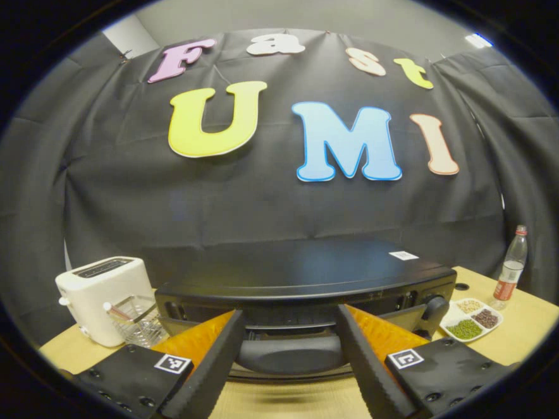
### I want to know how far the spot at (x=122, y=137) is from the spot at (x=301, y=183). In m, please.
0.706 m

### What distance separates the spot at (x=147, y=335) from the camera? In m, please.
0.239 m

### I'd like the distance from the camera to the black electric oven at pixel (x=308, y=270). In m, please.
0.238 m

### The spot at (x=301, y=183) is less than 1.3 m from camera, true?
yes

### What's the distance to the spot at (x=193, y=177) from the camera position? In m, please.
0.572 m

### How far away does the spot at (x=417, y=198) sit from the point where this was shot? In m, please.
0.592 m

